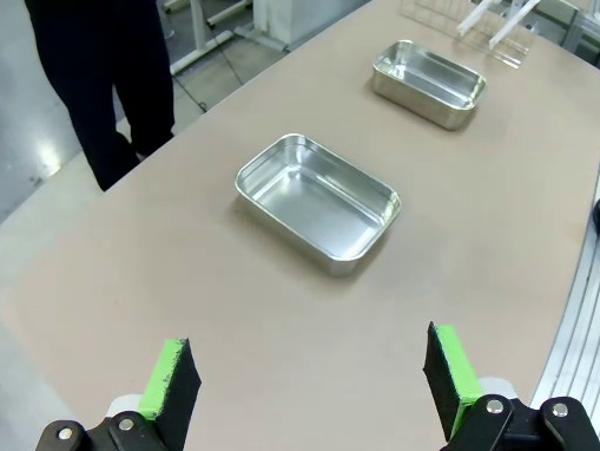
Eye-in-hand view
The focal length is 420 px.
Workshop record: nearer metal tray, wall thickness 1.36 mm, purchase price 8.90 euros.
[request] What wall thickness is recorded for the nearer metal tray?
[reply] 1.36 mm
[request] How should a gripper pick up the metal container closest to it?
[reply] Grip it firmly by its rim
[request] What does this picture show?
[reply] Two empty metal trays sit on a beige table in front of a gripper with black and green fingers, with a person's dark-trousered legs visible beyond the table.
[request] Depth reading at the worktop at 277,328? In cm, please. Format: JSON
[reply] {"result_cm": 47}
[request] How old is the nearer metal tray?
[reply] The photo can't show how old the tray is.
